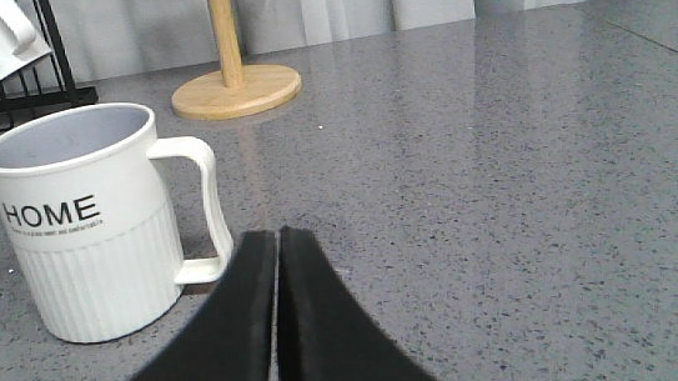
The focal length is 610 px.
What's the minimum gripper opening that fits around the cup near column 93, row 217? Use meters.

0.10 meters

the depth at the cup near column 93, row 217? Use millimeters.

274 millimeters

